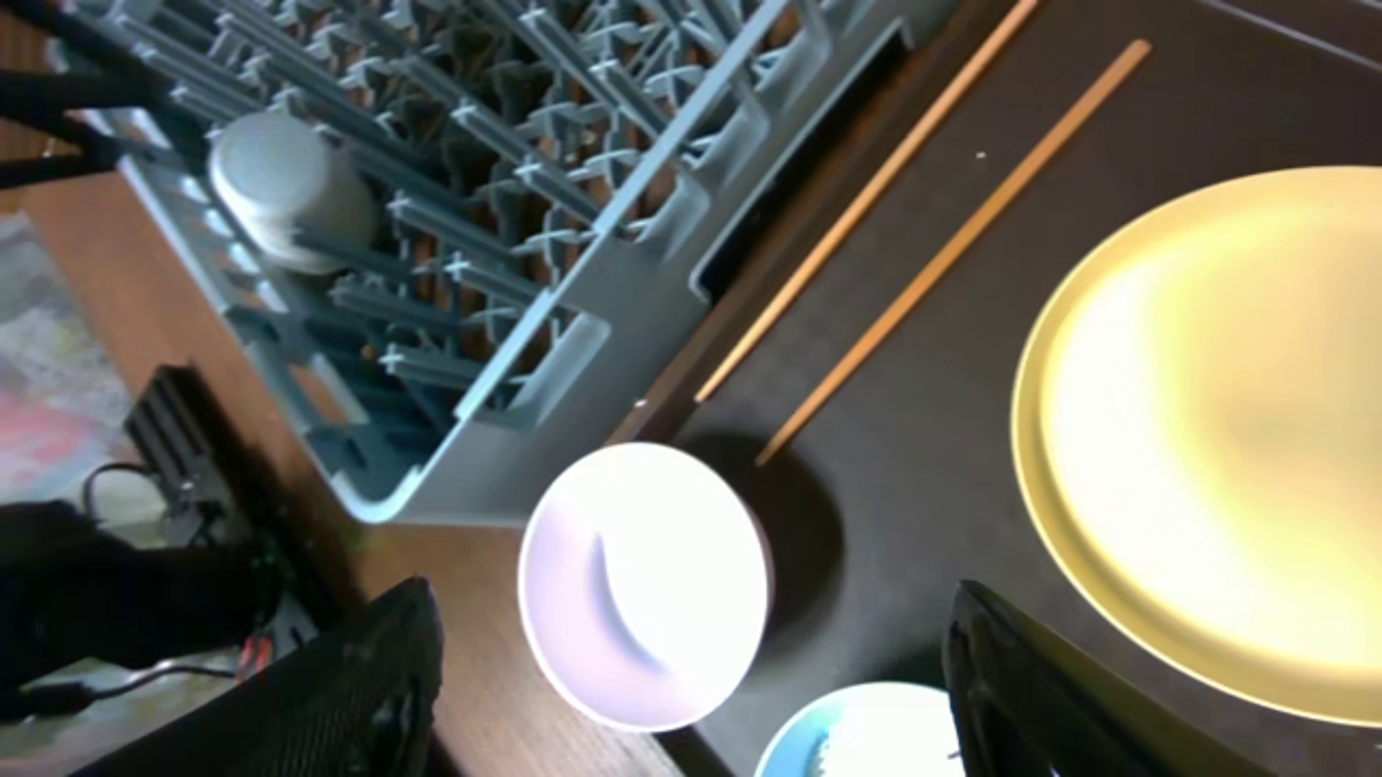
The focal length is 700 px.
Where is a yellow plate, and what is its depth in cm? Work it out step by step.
Location: (1197, 402)
Opposite edges: (1197, 193), (1197, 676)
Size in the image = 676 - 193 = 483 px
True size ~ 17.2 cm
Distance = focal length * true size / size in the image = 700 * 17.2 / 483 = 24.9 cm
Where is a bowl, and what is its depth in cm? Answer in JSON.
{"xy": [644, 568], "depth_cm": 34.2}
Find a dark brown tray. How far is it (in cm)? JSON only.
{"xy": [886, 499], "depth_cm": 30.3}
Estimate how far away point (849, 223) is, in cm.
32.5
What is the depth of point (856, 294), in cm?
32.1
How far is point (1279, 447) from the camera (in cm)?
24.8
